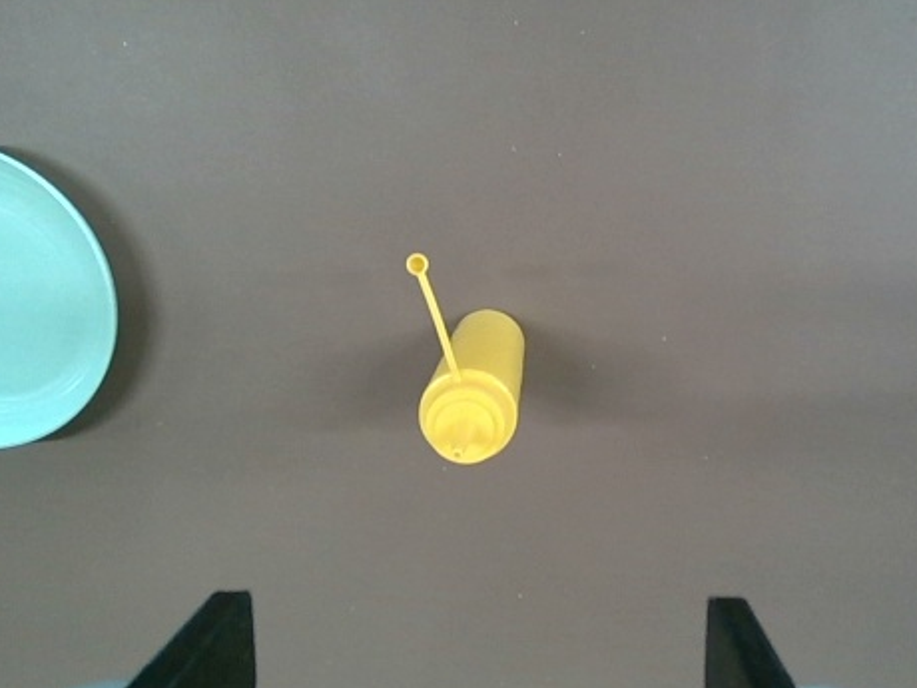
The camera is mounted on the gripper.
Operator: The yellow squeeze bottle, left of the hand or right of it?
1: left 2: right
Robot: 1: left
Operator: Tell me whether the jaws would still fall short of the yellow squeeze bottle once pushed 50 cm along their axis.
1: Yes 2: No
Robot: 2: No
